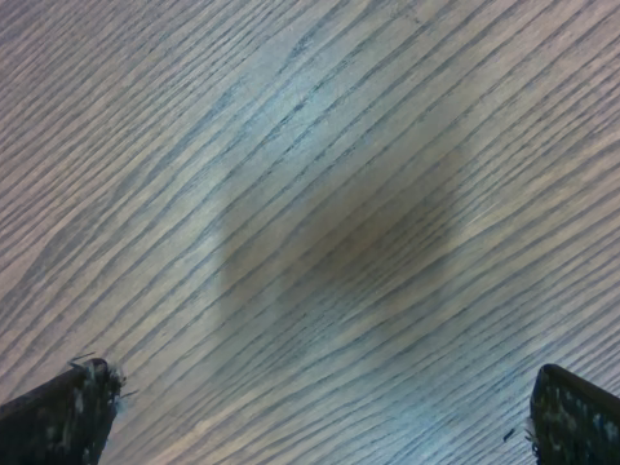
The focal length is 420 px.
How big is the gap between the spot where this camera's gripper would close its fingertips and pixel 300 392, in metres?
0.127

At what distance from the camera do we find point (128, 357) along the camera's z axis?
0.217 m

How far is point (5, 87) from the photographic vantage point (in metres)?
0.202

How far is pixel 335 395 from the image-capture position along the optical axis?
0.694ft

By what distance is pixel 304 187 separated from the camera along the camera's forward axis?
198 millimetres

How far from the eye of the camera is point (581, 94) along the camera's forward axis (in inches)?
7.18

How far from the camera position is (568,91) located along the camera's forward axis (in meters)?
0.183

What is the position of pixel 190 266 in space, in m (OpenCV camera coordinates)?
(-0.058, 0.017, 0.208)

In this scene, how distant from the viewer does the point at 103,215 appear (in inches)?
8.15

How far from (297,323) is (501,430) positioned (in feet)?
0.386

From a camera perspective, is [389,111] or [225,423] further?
[225,423]

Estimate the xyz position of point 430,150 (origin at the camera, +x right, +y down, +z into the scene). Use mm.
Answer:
(56, -38, 191)

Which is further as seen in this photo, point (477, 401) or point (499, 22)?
point (477, 401)

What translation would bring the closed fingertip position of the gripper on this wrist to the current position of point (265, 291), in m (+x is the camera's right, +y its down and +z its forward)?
(-0.026, -0.006, 0.112)

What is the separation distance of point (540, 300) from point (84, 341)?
0.747ft

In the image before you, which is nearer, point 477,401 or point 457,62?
point 457,62

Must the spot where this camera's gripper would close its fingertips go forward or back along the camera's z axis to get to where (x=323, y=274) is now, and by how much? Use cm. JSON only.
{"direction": "forward", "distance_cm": 10.8}

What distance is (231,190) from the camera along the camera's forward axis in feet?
0.659

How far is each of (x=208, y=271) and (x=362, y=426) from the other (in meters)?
0.111

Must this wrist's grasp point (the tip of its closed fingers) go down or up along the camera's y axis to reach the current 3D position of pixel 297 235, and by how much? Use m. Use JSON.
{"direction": "up", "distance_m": 0.033}

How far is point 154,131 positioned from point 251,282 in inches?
3.34

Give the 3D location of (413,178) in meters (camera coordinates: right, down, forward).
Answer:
(0.049, -0.025, 0.194)

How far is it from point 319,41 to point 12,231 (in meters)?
0.175

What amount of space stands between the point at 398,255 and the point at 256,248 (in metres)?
0.068

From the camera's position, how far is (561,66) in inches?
7.15
